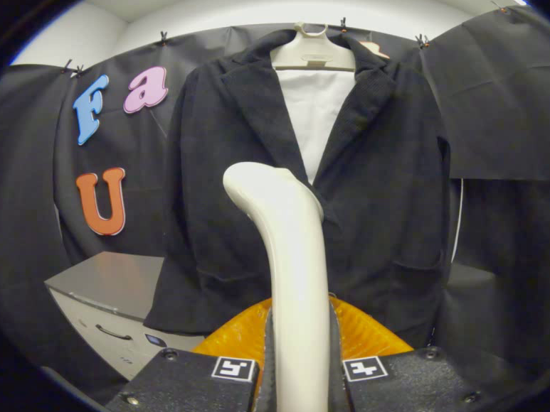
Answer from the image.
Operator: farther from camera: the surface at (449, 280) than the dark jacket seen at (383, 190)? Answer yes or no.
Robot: yes
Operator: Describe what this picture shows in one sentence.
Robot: A gripper holds a curved white handle in front of a dark jacket on a hanger, with colourful letters on the black backdrop to the left and a grey cabinet below them.
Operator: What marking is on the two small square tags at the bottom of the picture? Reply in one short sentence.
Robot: Each tag has a blocky black-and-white pattern.
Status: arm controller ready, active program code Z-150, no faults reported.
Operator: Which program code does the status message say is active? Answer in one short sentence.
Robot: The active program code is Z-150.
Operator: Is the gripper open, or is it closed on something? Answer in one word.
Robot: Closed
